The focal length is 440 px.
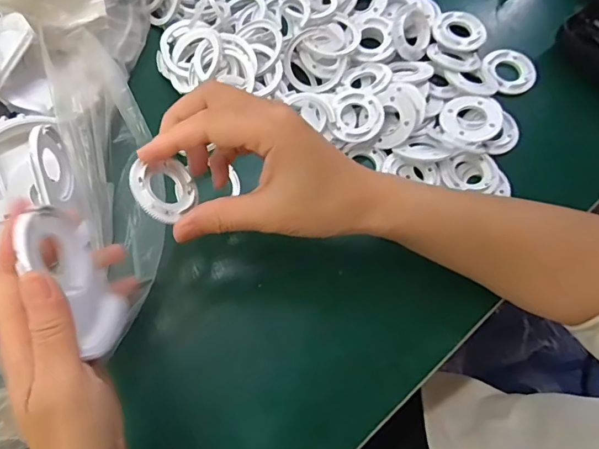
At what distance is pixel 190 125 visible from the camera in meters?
0.234

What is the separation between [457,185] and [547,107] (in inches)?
5.10

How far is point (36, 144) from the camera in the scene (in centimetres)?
25.9

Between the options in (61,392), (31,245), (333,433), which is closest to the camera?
(61,392)

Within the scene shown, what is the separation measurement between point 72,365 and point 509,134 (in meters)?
0.374

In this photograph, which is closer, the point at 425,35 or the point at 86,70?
the point at 86,70

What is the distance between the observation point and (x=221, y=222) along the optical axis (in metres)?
0.248

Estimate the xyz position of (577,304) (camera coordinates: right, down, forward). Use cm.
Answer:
(16.9, 5.1, 31.5)

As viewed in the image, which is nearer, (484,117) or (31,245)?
(31,245)

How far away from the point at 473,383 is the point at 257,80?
15.67 inches

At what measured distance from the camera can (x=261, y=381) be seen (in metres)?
0.314

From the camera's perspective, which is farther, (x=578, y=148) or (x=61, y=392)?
(x=578, y=148)

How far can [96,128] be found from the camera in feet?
1.051

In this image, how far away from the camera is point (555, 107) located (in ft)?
1.419

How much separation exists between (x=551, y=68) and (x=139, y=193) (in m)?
0.379

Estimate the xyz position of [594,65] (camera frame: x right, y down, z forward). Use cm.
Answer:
(24.9, -13.8, 44.5)

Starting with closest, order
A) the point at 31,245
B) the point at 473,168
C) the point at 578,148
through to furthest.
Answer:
the point at 31,245 → the point at 473,168 → the point at 578,148

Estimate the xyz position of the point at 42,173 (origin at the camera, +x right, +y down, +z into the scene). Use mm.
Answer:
(-166, -33, 261)

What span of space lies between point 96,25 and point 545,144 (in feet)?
1.310

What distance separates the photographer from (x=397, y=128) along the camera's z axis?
0.371 meters

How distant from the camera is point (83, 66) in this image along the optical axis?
13.44 inches

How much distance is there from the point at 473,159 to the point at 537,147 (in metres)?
0.090

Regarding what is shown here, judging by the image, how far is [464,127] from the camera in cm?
38.5
